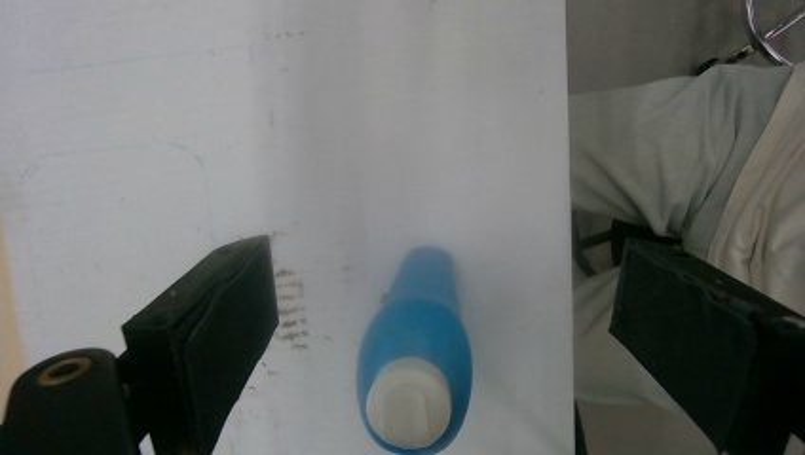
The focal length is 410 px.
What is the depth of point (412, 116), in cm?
32.7
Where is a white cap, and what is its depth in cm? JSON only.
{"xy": [409, 393], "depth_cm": 15.1}
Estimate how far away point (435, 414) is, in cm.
15.3
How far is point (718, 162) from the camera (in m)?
0.41
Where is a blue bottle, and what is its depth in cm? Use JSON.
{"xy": [414, 359], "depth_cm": 16.3}
